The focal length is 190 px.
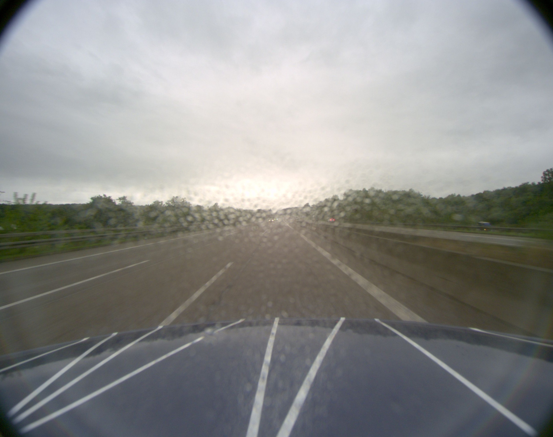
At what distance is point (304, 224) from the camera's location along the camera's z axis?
109ft

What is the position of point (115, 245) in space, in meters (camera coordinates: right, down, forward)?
(-12.00, 1.81, 14.33)

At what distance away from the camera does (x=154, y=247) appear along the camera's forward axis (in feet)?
41.8

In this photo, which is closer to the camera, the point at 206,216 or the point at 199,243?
the point at 199,243

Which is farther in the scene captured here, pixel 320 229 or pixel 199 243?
pixel 320 229

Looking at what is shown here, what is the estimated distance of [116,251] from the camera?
11541 millimetres

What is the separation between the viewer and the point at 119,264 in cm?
798

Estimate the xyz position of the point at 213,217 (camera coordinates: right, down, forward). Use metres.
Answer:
(-19.82, -1.03, 60.12)

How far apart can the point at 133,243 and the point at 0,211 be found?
514 inches

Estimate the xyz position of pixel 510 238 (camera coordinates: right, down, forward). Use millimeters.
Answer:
(19104, 1460, 15956)

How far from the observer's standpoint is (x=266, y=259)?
26.3ft

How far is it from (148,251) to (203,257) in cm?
482

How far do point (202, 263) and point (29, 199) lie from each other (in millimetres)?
23365

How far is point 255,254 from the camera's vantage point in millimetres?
9174

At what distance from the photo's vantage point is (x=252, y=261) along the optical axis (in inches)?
300

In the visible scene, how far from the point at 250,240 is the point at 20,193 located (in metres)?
22.5

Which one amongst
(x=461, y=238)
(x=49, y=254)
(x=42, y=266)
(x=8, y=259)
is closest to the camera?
(x=42, y=266)

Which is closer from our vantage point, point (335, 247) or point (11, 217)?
point (335, 247)

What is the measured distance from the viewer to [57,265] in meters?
8.19

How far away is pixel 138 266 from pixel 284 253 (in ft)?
19.5

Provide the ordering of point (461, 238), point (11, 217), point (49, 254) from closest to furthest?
point (49, 254)
point (461, 238)
point (11, 217)

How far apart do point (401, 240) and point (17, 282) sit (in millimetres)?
13153

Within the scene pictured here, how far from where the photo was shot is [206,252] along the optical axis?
9.90 metres
